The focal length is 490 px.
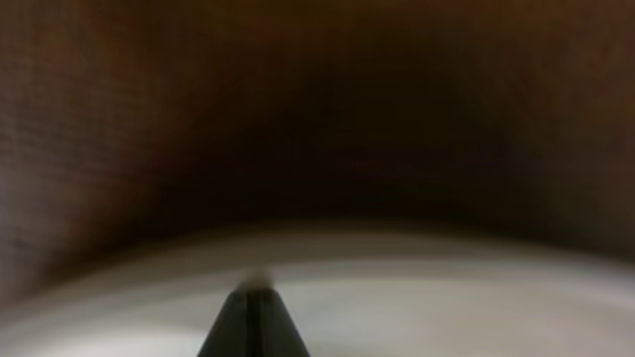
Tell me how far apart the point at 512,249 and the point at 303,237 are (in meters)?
0.04

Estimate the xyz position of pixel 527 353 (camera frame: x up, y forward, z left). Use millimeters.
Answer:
(-38, 115, -45)

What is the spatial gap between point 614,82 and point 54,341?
126 millimetres

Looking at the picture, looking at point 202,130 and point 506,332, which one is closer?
point 202,130

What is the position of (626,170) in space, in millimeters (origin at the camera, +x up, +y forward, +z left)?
(2, 109, -64)

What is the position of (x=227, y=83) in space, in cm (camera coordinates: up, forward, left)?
(1.8, 9.2, 1.7)

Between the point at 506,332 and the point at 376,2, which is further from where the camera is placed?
the point at 506,332

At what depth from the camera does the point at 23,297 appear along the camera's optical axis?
97 mm

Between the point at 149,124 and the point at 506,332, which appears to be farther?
the point at 506,332

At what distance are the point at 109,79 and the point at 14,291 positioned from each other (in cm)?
4.9

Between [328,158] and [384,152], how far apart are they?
0.037ft

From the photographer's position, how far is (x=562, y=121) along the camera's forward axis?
0.10 m

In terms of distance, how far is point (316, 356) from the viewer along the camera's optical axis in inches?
4.25

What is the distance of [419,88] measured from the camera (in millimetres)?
97

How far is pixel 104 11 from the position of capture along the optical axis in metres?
0.09

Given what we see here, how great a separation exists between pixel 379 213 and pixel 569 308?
4.8cm

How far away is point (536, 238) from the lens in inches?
4.30

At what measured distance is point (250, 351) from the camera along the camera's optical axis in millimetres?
70

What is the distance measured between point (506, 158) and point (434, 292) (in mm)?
32

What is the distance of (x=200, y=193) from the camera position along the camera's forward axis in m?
0.10

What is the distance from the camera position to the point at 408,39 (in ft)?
0.31
